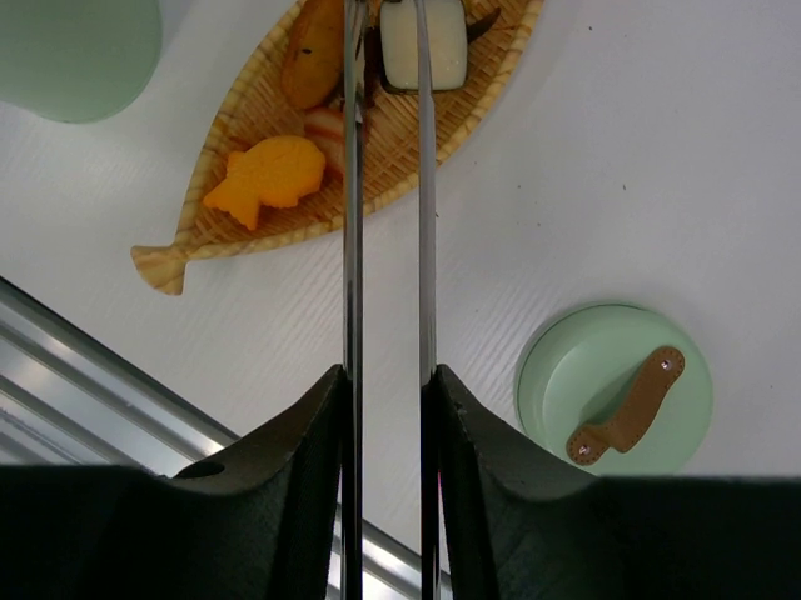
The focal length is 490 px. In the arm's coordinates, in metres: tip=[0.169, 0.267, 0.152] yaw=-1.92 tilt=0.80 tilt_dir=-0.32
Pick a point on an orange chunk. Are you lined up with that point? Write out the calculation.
Orange chunk: pixel (279, 171)
Spot straight below the gripper: (396, 321)
Offset right in the image ≈ -0.058 m
Offset up in the image ≈ 0.079 m
Image right, in the arm's axes = (cos(yaw), sin(yaw)) = (cos(-1.92), sin(-1.92)) = (-0.342, -0.940)
Image up, in the arm's axes = (-sin(yaw), cos(yaw)) = (0.940, -0.342)
Move = offset right × image right + offset up × image up = -0.058 × (-0.342, -0.940) + 0.079 × (0.940, -0.342) = (0.094, 0.028) m
Target = tip + move = (0.169, 0.267) + (0.094, 0.028) = (0.263, 0.295) m
Length of the move = √(0.094² + 0.028²) = 0.098 m
Lined up (within 0.02 m)? 0.098 ≥ 0.02, so no
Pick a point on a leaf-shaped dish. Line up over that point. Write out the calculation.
Leaf-shaped dish: pixel (254, 113)
Spot straight below the gripper: (396, 321)
Offset right in the image ≈ -0.074 m
Offset up in the image ≈ 0.110 m
Image right, in the arm's axes = (cos(yaw), sin(yaw)) = (cos(-1.92), sin(-1.92)) = (-0.342, -0.940)
Image up, in the arm's axes = (-sin(yaw), cos(yaw)) = (0.940, -0.342)
Move = offset right × image right + offset up × image up = -0.074 × (-0.342, -0.940) + 0.110 × (0.940, -0.342) = (0.129, 0.032) m
Target = tip + move = (0.169, 0.267) + (0.129, 0.032) = (0.298, 0.299) m
Length of the move = √(0.129² + 0.032²) = 0.133 m
Lined up to begin with (within 0.02 m)? 0.133 ≥ 0.02, so no
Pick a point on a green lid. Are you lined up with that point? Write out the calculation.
Green lid: pixel (577, 371)
Spot straight below the gripper: (396, 321)
Offset right in the image ≈ 0.099 m
Offset up in the image ≈ -0.024 m
Image right, in the arm's axes = (cos(yaw), sin(yaw)) = (cos(-1.92), sin(-1.92)) = (-0.342, -0.940)
Image up, in the arm's axes = (-sin(yaw), cos(yaw)) = (0.940, -0.342)
Move = offset right × image right + offset up × image up = 0.099 × (-0.342, -0.940) + (-0.024) × (0.940, -0.342) = (-0.056, -0.085) m
Target = tip + move = (0.169, 0.267) + (-0.056, -0.085) = (0.113, 0.182) m
Length of the move = √((-0.056)² + (-0.085)²) = 0.102 m
Lined up (within 0.02 m)? 0.102 ≥ 0.02, so no
